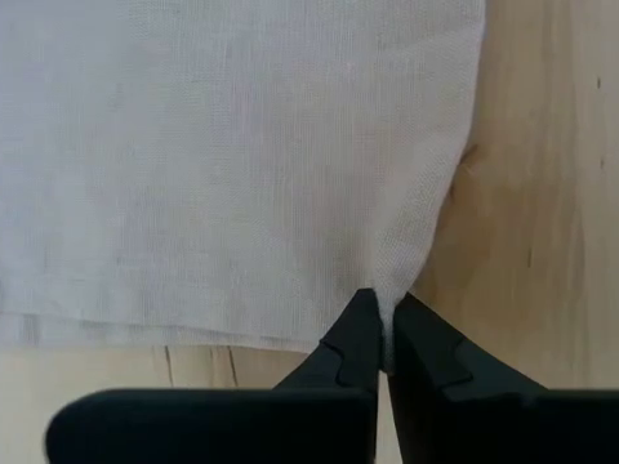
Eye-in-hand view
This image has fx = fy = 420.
Query: Between the spot at (378,288) and the spot at (172,374), what's closest to the camera?
Result: It looks like the spot at (378,288) is nearer.
Query: I want to know how far the spot at (186,181) is from the camera.
Result: 12.3 cm.
Query: What's the range from the camera to the spot at (508,304)?
Result: Close to 10.4 cm.
Query: Is the spot at (294,357) or is the spot at (610,213) the farther one from the camera?
Result: Looks like the spot at (294,357).
Query: How far apart are the spot at (521,27) and the spot at (172,374) in real space, point to point?
Result: I get 13.7 cm.
Query: How far away from the viewer does the spot at (521,27) sit?
Result: The camera is 9.8 cm from the spot at (521,27).
